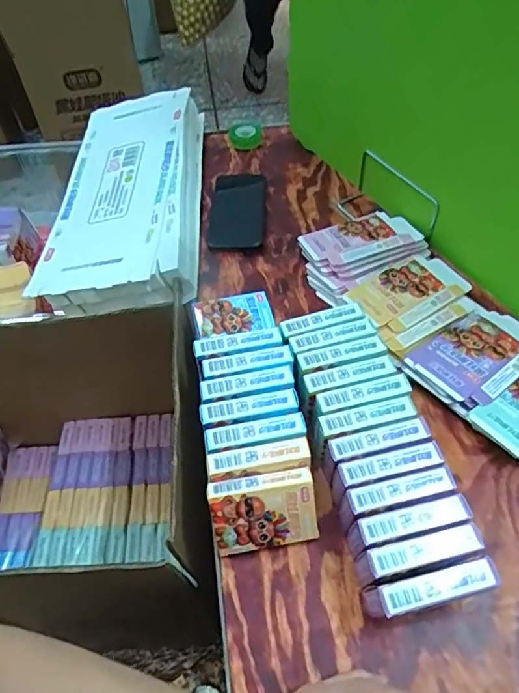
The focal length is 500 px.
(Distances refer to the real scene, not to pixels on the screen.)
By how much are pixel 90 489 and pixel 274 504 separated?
1.725ft

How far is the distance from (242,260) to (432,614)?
1.532 feet

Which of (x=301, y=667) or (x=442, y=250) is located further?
(x=442, y=250)

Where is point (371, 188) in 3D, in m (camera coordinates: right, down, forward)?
(0.168, -0.237, 0.757)

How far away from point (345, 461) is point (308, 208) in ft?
1.42

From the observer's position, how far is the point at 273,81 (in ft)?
6.61

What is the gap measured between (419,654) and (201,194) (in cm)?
63.8

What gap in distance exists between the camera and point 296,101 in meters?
0.84

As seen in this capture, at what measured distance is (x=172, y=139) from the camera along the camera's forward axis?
0.76 metres

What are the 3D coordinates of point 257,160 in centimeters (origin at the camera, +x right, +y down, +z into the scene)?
(-0.3, -30.5, 82.7)

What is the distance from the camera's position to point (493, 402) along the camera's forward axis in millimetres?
527

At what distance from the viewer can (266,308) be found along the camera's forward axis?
61.4 cm

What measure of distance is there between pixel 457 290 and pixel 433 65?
47.6 centimetres

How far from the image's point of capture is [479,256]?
3.391ft

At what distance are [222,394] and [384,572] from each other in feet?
0.69

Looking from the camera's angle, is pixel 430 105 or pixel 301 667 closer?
pixel 301 667

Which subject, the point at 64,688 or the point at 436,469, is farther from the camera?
the point at 436,469

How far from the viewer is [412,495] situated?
42.6cm

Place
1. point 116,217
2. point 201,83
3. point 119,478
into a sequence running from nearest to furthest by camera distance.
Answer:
point 116,217, point 119,478, point 201,83

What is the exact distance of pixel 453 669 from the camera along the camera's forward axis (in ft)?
1.33

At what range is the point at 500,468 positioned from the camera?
506 mm

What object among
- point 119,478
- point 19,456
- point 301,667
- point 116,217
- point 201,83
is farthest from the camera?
point 201,83

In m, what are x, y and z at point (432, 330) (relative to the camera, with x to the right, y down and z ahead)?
(0.206, -0.019, 0.597)
